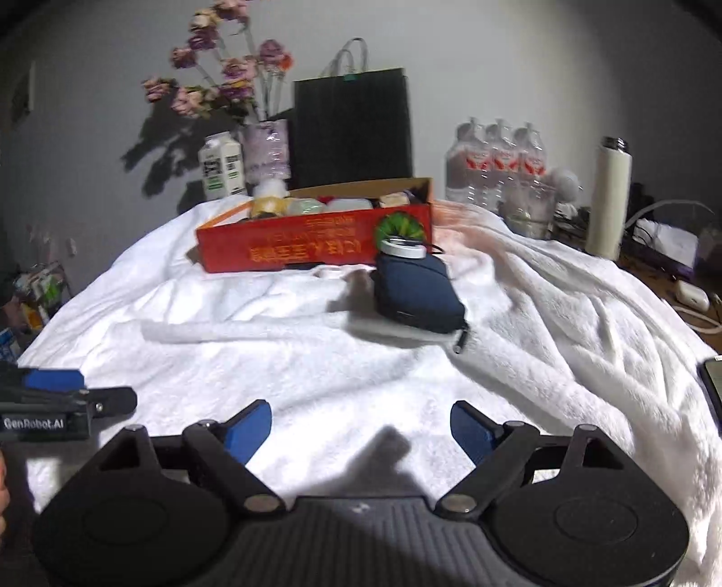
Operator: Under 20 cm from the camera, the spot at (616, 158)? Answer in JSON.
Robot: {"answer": false}
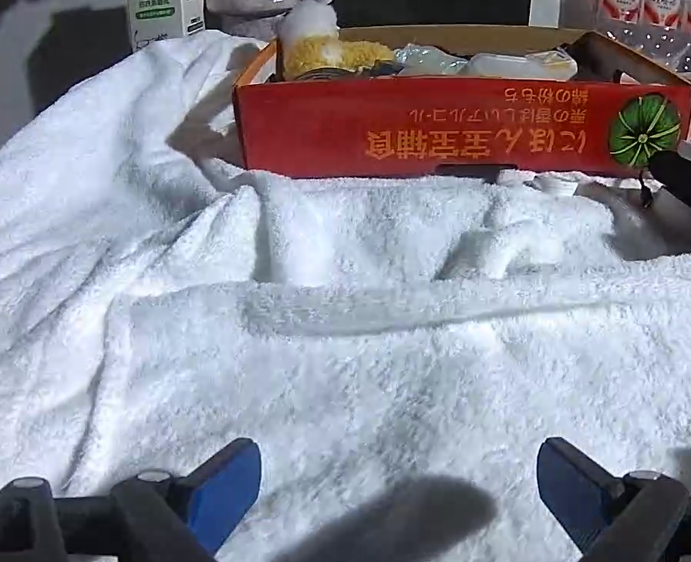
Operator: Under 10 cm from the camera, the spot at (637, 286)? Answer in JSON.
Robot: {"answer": false}
